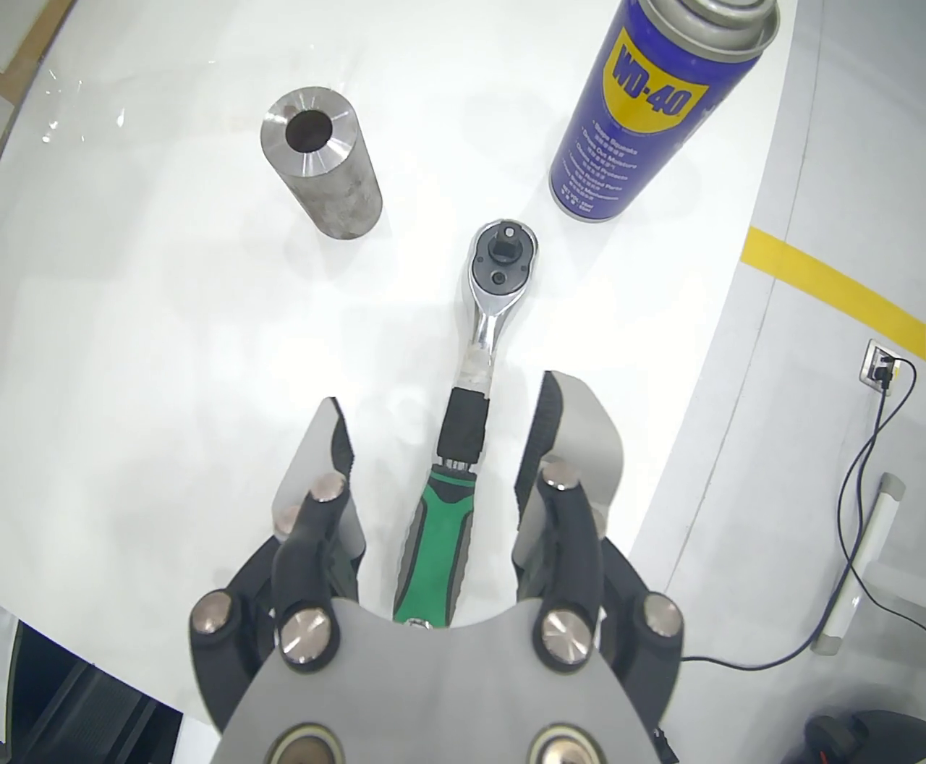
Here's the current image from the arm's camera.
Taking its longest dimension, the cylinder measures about 2.5 in.
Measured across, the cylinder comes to 1.4 in.
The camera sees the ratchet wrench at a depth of 6.2 in.
